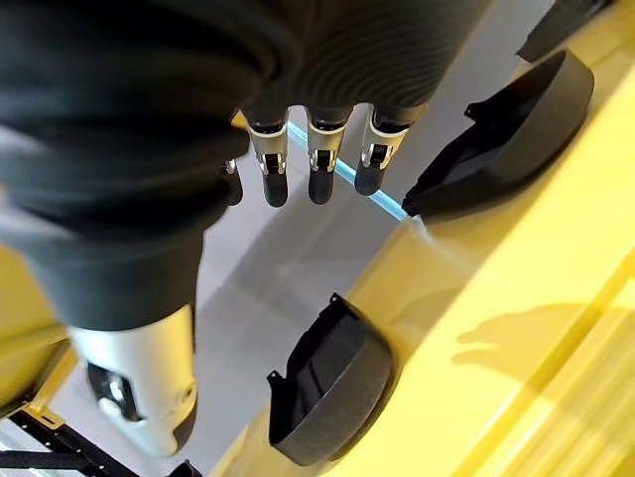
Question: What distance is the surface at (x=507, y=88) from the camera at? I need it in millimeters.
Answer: It's 348 millimeters away.

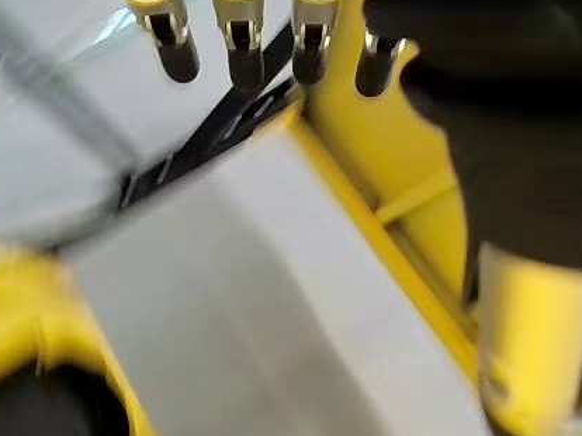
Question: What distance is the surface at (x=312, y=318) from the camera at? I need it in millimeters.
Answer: It's 740 millimeters away.

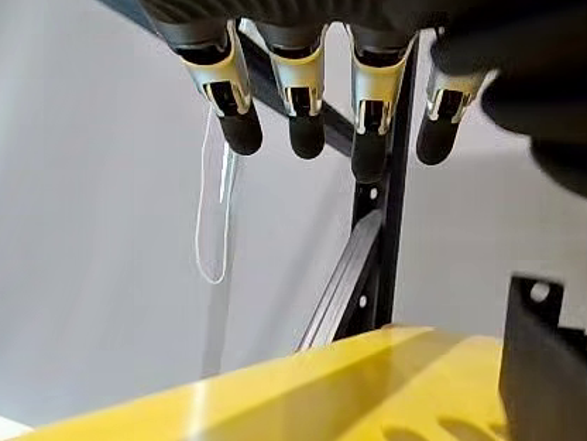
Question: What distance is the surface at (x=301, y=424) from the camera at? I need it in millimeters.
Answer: It's 149 millimeters away.

